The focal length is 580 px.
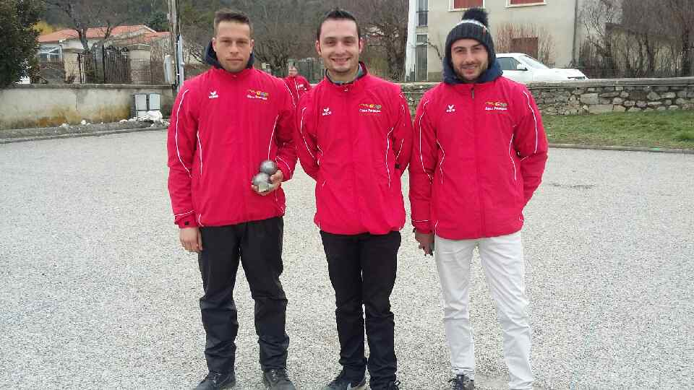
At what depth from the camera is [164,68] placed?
2483 centimetres

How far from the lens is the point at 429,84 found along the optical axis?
68.5ft

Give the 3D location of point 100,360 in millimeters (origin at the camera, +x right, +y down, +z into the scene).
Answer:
(-1530, 1029, 3578)

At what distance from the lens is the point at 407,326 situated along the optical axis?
13.4 ft

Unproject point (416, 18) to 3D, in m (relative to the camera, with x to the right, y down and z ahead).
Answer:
(3.78, -9.67, 31.56)

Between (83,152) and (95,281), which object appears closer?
(95,281)

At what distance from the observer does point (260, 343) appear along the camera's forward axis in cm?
333

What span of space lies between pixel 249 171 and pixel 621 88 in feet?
55.9

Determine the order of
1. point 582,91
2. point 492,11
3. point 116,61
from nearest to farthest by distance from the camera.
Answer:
point 582,91 < point 116,61 < point 492,11

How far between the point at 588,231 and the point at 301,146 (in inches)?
178

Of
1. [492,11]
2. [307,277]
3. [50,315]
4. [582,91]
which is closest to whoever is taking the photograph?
[50,315]

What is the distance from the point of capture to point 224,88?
3105mm

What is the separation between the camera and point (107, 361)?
11.7 feet

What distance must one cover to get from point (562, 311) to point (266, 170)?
2553mm

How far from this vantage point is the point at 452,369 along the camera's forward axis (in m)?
3.37

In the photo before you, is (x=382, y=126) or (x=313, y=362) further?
(x=313, y=362)

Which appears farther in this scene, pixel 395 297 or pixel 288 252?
pixel 288 252

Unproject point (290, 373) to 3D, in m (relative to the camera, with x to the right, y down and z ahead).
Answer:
(-0.34, 1.07, 3.46)

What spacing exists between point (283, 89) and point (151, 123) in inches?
730

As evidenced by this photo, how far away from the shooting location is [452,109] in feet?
9.78

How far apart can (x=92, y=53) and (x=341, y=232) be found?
22.6 m

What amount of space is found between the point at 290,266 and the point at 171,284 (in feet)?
3.57

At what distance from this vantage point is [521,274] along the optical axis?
118 inches
